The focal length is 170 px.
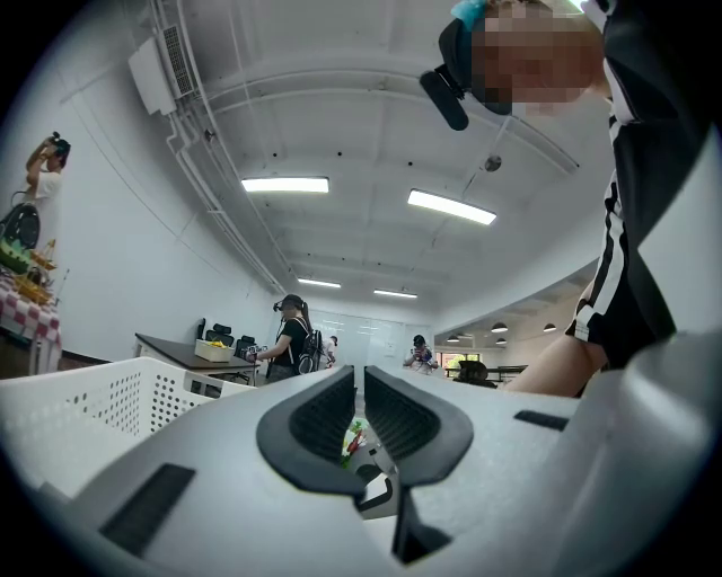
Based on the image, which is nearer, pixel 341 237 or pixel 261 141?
pixel 261 141

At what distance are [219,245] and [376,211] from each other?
322.9 centimetres

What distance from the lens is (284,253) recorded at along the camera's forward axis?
488.2 centimetres

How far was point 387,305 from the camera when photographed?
5522 millimetres

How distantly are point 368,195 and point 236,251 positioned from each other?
3143 millimetres

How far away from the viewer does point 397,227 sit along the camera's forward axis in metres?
3.449

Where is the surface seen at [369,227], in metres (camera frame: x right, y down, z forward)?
(0.209, -1.253, 3.545)

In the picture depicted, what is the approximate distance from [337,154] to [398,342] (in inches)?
197.23

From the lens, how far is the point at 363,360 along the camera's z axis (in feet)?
15.738

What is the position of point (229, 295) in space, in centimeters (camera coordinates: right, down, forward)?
(-297.2, 24.9, 332.5)

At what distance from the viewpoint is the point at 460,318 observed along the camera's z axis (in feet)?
13.486

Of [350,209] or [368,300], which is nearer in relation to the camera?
[350,209]

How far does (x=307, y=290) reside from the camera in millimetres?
5481

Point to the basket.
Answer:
[100,393]

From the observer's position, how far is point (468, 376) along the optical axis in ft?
3.913

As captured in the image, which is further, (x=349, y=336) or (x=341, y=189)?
(x=349, y=336)

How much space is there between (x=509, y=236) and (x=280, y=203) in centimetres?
475.8

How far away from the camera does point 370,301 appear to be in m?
5.526
